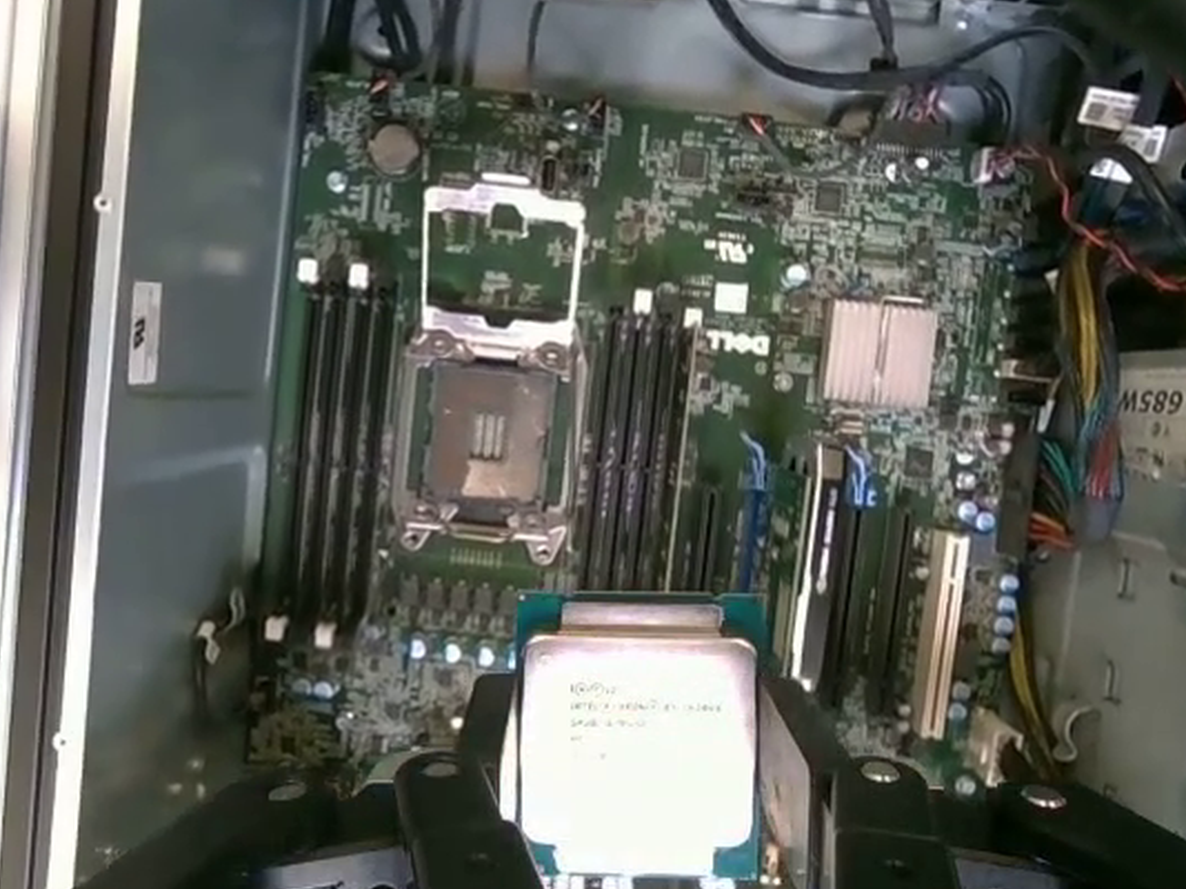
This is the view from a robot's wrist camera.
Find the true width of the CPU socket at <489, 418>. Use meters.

Best guess: 0.073 meters.

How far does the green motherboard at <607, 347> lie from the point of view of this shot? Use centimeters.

The depth is 36.2 centimeters.

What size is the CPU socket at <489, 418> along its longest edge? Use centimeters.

Maybe 14.5 centimeters.

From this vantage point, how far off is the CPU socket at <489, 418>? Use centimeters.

Around 36.6 centimeters.

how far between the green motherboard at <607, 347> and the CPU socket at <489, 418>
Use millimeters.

Best guess: 57 millimeters.

